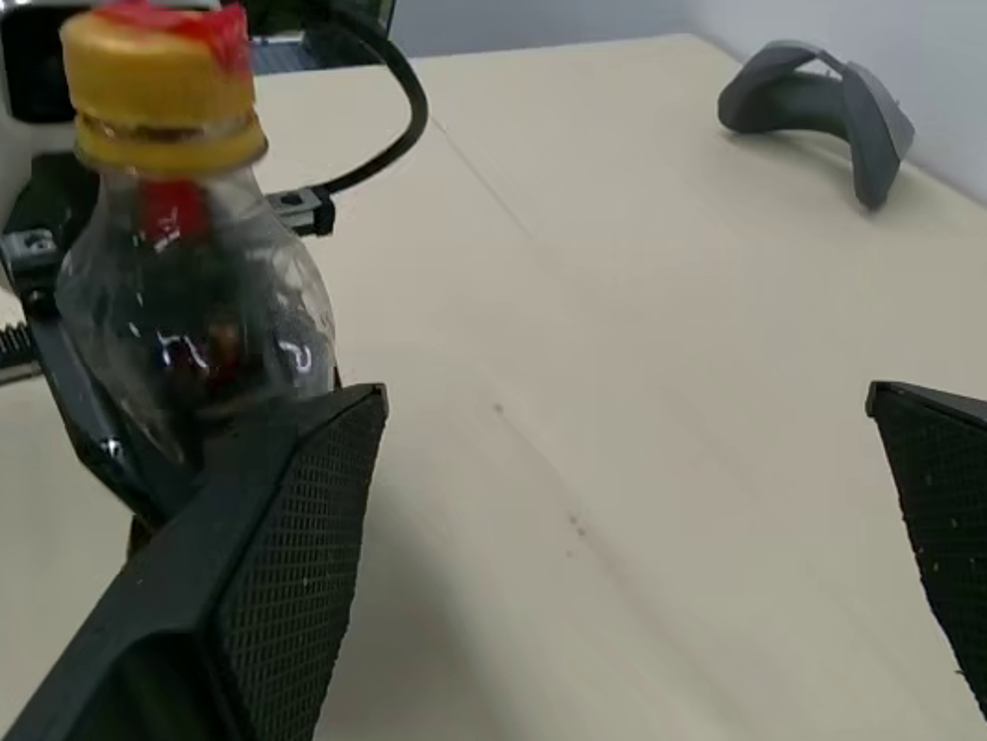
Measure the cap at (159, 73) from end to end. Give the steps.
Physical span ≈ 2.7 cm
Opposite edges: (148, 3), (176, 173)
Span in the image = √((176 − 148)² + (173 − 3)²) = 172 px
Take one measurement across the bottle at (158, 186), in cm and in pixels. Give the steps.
Physical span ≈ 7.5 cm
Opposite edges: (105, 6), (227, 420)
Span in the image = √((227 − 105)² + (420 − 6)²) = 432 px
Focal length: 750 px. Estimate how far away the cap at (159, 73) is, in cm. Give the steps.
Distance from the camera = focal length × physical span / span in the image = 750 × 2.7 / 172 = 11.8 cm
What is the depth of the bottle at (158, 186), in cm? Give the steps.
Distance from the camera = focal length × physical span / span in the image = 750 × 7.5 / 432 = 13.0 cm
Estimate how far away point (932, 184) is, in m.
0.610
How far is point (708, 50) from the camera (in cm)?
79.9
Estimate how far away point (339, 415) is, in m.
0.085
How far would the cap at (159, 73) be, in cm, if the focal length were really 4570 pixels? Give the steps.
Distance from the camera = focal length × physical span / span in the image = 4570 × 2.7 / 172 = 71.7 cm
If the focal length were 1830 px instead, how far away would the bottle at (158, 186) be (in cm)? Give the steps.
Distance from the camera = focal length × physical span / span in the image = 1830 × 7.5 / 432 = 31.8 cm
